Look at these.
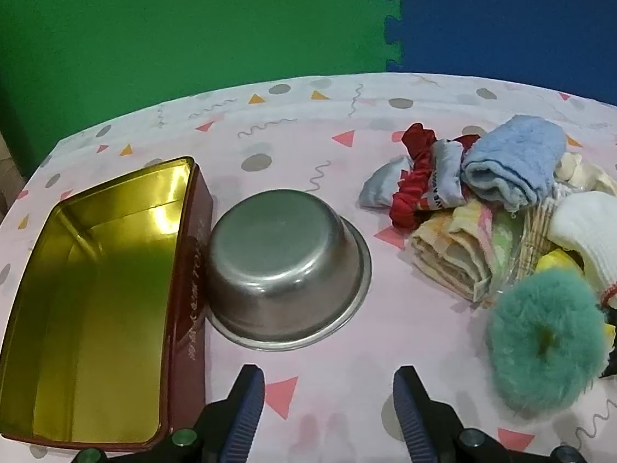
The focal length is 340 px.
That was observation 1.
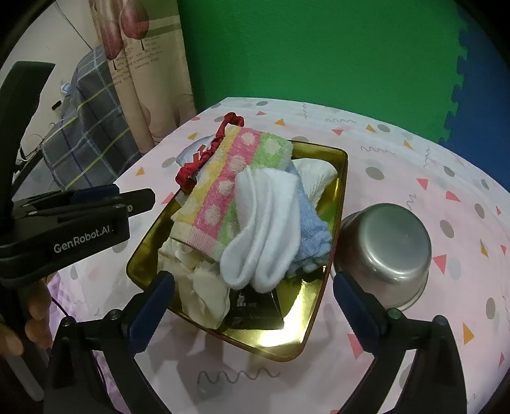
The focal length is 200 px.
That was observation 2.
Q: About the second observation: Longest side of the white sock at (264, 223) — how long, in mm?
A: 78 mm, roughly.
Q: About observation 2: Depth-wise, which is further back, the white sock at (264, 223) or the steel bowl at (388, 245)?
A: The farther one is the steel bowl.
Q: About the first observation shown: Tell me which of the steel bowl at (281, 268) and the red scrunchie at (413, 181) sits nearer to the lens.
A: Going with the steel bowl.
